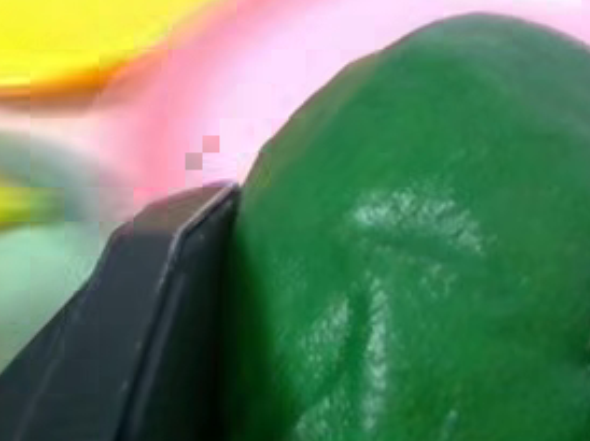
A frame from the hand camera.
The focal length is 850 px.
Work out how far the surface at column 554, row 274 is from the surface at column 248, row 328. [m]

0.028 m

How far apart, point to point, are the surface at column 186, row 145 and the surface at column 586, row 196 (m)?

0.214 m

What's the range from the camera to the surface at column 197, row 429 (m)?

0.075 m

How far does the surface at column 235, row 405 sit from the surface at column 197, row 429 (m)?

0.004 m

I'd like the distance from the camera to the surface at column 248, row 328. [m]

0.079 m

